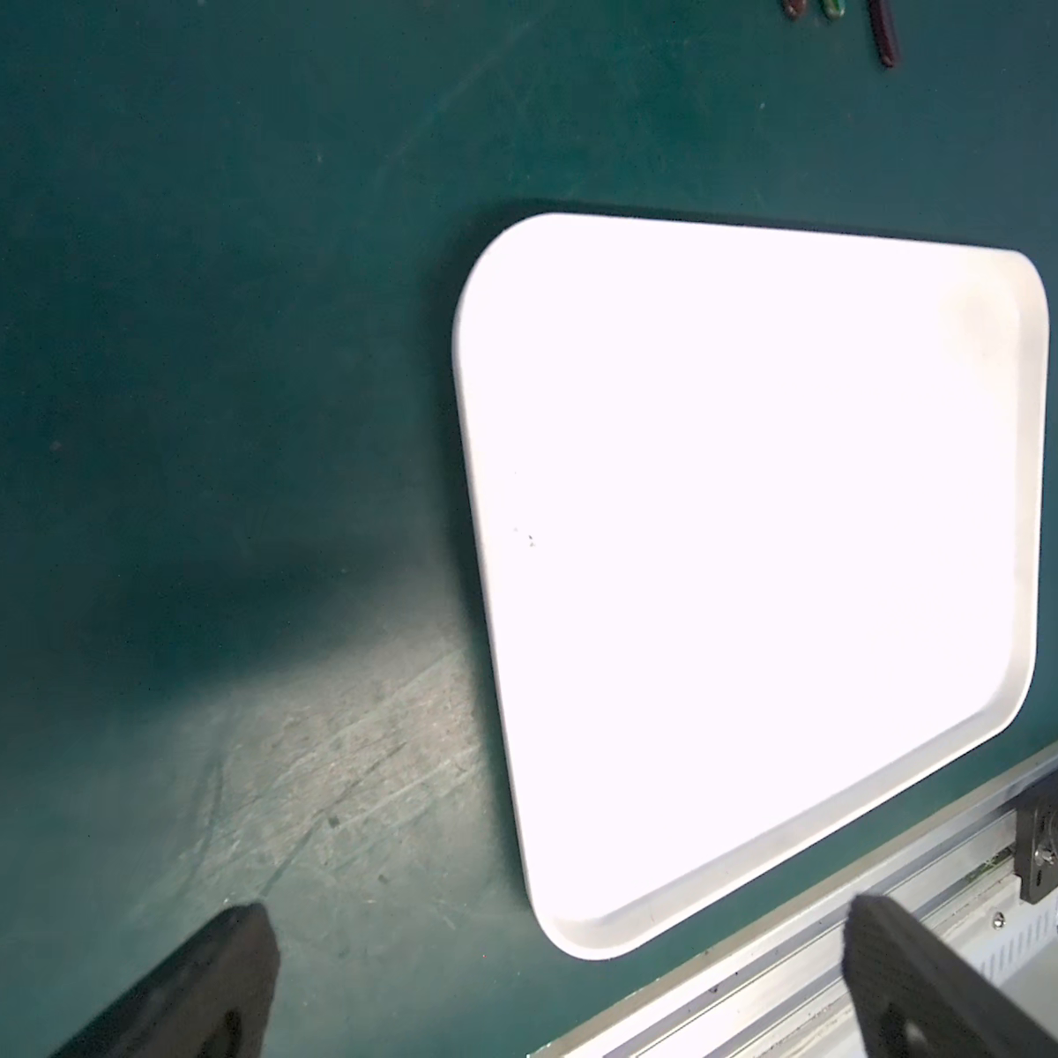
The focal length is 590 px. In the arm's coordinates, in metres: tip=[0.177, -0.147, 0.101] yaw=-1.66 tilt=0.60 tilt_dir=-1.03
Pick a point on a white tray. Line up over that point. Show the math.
White tray: pixel (750, 409)
Where the gripper would land: (411, 711)
Offset right in the picture ≈ 0.128 m
Offset up in the picture ≈ 0.088 m
Picture right, in the arm's axes = (cos(yaw), sin(yaw)) = (cos(-1.66), sin(-1.66)) = (-0.089, -0.996)
Picture up, in the arm's axes = (-sin(yaw), cos(yaw)) = (0.996, -0.089)
Move = offset right × picture right + offset up × picture up = 0.128 × (-0.089, -0.996) + 0.088 × (0.996, -0.089) = (0.076, -0.135) m
New position = tip + move = (0.177, -0.147) + (0.076, -0.135) = (0.253, -0.282) m
Length of the move = √(0.076² + (-0.135)²) = 0.155 m
Lined up to begin with (within 0.02 m)? 0.155 ≥ 0.02, so no
